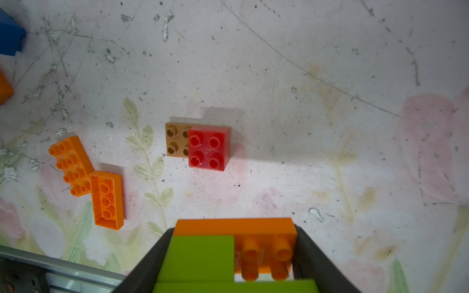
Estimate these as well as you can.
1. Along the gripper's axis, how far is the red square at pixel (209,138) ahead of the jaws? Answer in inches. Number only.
2.3
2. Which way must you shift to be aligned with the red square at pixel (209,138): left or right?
left
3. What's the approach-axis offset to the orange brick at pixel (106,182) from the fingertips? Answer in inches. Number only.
3.3
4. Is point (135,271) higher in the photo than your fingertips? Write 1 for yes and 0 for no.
0
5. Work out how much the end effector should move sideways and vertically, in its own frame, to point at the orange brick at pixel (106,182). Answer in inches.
5.6 left / 1.2 down
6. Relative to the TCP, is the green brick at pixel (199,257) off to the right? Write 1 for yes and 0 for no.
0
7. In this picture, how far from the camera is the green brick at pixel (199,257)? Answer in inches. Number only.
2.9
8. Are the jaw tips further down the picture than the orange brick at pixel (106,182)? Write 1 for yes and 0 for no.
1
